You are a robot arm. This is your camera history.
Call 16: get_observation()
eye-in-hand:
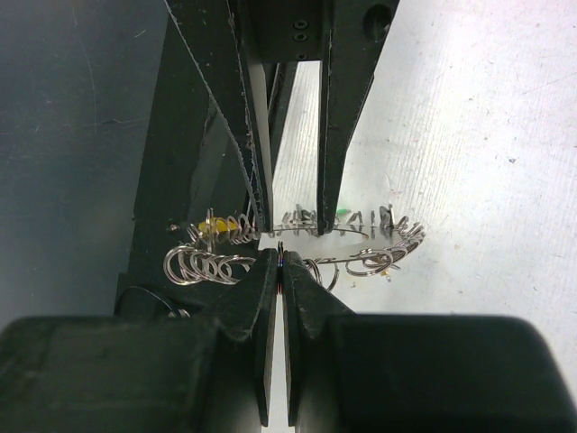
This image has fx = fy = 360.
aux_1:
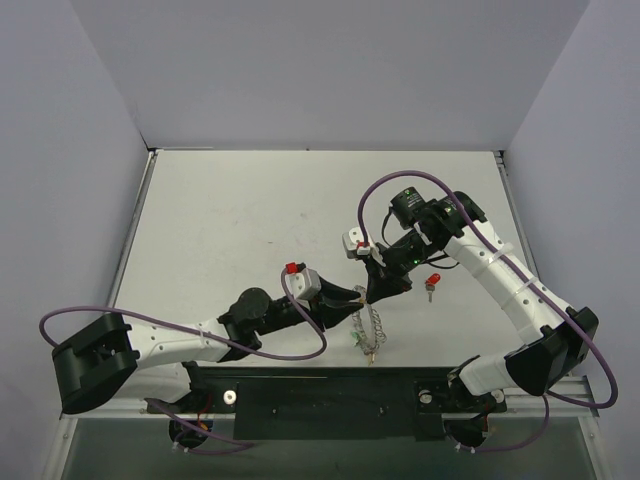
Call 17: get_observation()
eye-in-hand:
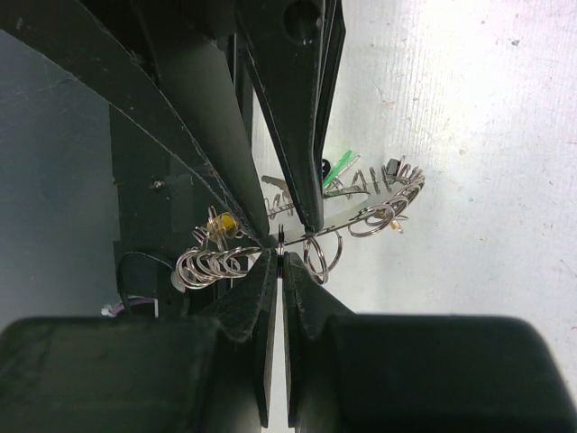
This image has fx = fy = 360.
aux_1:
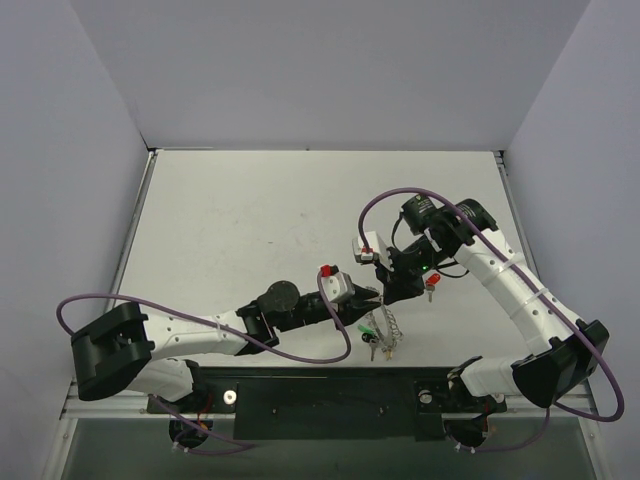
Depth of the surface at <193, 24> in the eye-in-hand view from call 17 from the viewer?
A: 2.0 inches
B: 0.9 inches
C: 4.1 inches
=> C
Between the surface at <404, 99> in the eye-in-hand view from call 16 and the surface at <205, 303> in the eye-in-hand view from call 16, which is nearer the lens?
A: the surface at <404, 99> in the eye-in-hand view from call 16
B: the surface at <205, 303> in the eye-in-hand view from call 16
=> A
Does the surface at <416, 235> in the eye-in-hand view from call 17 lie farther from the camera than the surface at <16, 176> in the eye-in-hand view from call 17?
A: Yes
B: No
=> B
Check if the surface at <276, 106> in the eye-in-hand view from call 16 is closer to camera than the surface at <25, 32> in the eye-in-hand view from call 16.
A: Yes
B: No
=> A
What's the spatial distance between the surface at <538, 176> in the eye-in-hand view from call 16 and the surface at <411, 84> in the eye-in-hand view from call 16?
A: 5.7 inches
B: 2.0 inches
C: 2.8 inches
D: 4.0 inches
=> A
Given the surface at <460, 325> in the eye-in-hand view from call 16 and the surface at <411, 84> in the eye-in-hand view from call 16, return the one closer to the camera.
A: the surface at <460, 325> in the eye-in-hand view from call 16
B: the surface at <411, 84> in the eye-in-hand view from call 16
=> A
